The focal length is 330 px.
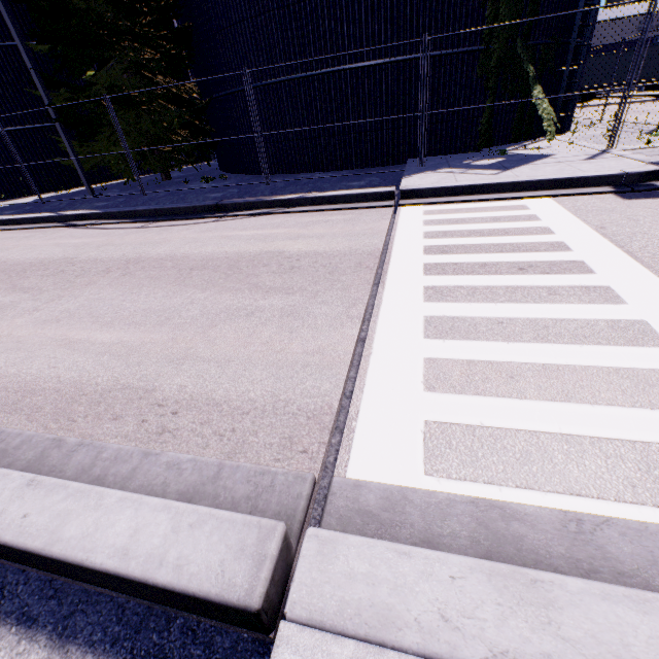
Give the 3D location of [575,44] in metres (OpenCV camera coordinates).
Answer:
(8.15, -9.44, 10.93)

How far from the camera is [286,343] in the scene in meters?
3.25

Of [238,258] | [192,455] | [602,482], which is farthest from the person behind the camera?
[238,258]

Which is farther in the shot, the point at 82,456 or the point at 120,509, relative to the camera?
the point at 82,456

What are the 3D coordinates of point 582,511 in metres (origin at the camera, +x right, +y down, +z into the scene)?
(1.28, 0.92, 1.67)

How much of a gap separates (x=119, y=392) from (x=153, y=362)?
0.42m

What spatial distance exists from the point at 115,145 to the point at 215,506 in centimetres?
1668

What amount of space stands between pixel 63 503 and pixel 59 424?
1.21m

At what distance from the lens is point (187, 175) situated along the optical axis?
17.0m

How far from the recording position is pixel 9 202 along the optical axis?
15867mm

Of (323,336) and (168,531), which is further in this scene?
(323,336)

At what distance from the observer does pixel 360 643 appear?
1.15 m

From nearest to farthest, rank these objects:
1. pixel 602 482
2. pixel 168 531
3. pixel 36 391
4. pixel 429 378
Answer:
pixel 168 531 → pixel 602 482 → pixel 429 378 → pixel 36 391

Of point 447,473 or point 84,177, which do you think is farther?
point 84,177

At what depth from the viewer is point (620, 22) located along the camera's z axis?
1800 inches

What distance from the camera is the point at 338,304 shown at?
3801mm

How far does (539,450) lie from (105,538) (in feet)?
7.74

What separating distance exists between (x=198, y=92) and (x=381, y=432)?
18.6 metres

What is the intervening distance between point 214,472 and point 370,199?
703cm

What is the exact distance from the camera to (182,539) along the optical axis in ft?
4.90

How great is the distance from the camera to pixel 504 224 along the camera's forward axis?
5.45m

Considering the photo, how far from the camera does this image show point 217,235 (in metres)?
6.95

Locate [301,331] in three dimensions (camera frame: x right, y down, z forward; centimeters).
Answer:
(-29, 2, 341)
